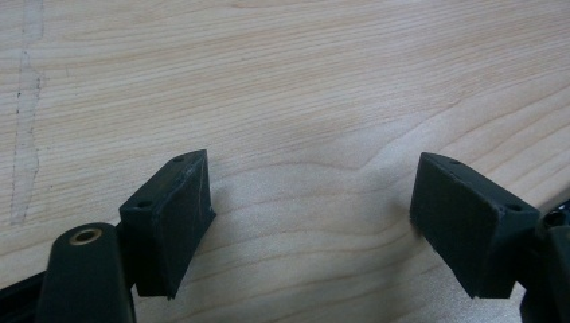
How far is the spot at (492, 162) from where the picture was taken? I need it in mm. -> That's 113 mm.
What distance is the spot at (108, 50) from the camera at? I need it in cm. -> 14.1 cm, roughly.
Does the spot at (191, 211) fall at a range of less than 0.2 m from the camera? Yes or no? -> yes
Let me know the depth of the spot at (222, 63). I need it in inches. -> 5.4 in from the camera.
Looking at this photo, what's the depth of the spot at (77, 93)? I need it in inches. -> Maybe 5.1 in.
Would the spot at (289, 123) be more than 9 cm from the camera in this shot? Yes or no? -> yes
